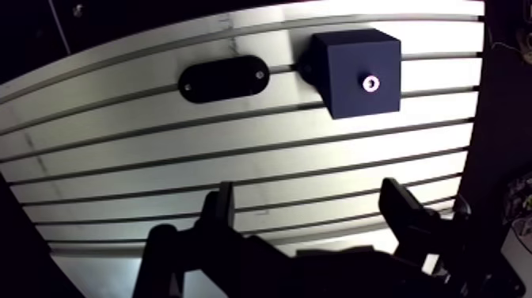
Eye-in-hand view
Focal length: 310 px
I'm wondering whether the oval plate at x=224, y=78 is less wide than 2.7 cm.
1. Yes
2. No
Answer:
2. No
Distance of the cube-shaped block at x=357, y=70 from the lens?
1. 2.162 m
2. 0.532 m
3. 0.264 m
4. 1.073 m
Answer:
3. 0.264 m
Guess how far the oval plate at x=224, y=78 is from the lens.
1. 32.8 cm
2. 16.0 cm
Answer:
1. 32.8 cm
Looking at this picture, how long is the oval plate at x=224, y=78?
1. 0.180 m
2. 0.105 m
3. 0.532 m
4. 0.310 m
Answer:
2. 0.105 m
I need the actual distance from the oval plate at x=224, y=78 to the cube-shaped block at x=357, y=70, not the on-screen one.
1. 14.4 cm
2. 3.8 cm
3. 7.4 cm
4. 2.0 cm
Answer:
1. 14.4 cm
